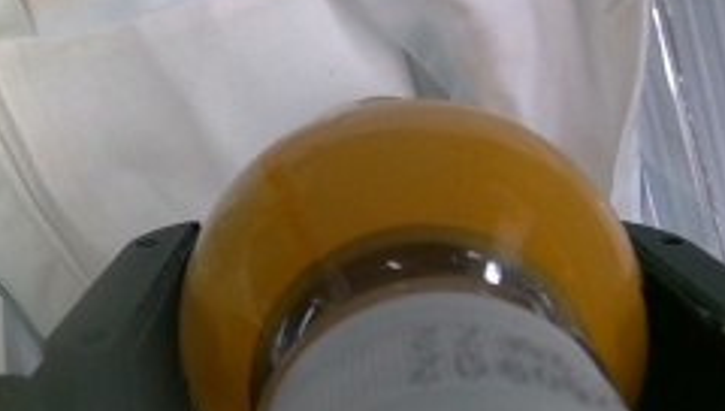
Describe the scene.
A bottle with amber-orange contents and a white cap fills the lower middle of the view, with a dark gripper finger on either side of it. Blurry dark printing is visible on the cap. Behind it is pale, creased material, with something clear and shiny along the right side.
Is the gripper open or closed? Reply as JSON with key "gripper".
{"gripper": "open"}
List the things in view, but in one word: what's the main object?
Bottle
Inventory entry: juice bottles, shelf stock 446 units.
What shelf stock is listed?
446 units
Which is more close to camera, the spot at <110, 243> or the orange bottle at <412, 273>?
orange bottle at <412, 273>
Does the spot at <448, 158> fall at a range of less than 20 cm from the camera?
Yes
